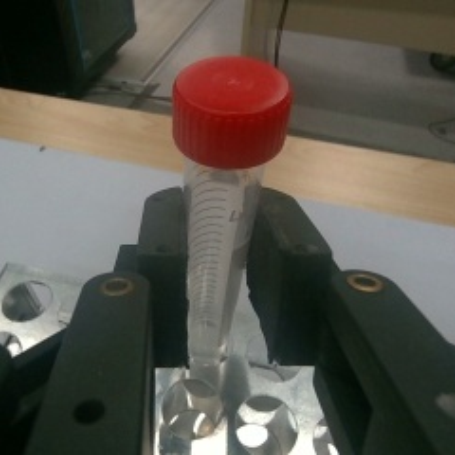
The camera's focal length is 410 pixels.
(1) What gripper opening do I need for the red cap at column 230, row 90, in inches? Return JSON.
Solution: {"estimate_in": 0.7}
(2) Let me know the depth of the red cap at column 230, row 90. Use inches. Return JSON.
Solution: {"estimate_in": 2.6}
